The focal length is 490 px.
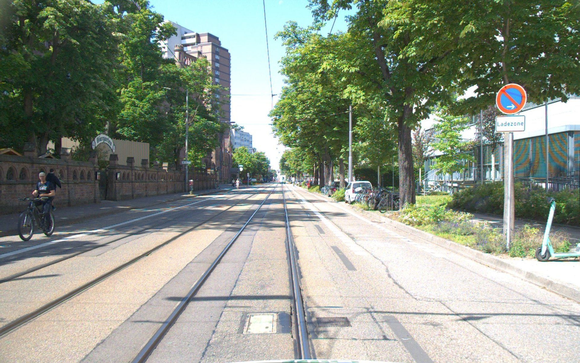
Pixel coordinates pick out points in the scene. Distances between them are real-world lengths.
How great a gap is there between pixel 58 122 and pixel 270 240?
2133cm

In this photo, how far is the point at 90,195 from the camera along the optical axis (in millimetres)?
27629

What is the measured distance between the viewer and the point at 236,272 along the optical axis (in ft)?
26.8

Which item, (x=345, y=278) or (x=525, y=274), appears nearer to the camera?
(x=345, y=278)

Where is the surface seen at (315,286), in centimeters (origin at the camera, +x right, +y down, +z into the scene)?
(30, 149, 708)

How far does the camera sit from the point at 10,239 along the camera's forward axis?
13.8m

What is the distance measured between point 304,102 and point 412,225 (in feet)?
84.4

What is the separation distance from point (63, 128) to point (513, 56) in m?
27.7

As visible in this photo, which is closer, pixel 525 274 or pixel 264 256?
pixel 525 274

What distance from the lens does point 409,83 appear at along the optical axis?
18.1 m

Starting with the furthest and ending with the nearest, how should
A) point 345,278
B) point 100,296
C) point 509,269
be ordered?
1. point 509,269
2. point 345,278
3. point 100,296

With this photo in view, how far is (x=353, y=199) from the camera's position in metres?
31.5

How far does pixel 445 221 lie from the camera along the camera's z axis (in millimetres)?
14173

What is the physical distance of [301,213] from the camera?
22.5 m

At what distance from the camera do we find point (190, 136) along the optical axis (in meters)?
60.1

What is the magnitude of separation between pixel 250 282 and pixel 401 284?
2265 millimetres

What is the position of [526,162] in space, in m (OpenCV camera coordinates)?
(14.75, -0.95, 31.02)

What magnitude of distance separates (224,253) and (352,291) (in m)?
4.20

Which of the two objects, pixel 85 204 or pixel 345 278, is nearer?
pixel 345 278

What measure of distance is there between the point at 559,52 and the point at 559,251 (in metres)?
4.18

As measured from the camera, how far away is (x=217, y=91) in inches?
2468

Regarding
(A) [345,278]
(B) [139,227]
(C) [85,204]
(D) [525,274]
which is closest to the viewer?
(A) [345,278]

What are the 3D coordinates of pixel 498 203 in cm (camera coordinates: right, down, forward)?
(897, 106, 2143)
